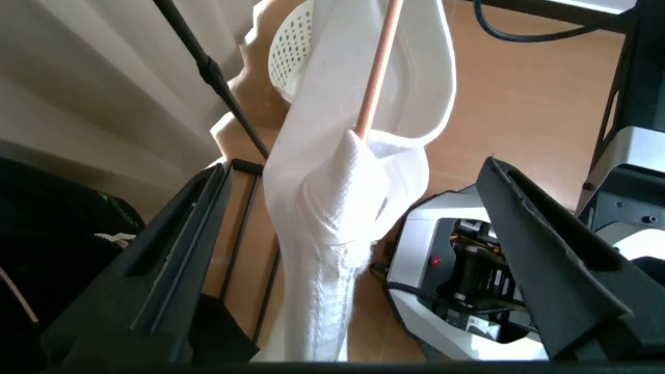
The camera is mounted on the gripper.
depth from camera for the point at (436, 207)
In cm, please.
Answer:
about 105.9 cm
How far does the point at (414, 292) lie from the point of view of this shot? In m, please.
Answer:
about 1.016 m
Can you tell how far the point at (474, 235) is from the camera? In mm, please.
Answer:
about 1095 mm
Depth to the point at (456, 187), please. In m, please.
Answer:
about 1.319 m
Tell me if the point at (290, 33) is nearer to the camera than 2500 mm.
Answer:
yep
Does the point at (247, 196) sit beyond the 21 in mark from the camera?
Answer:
yep
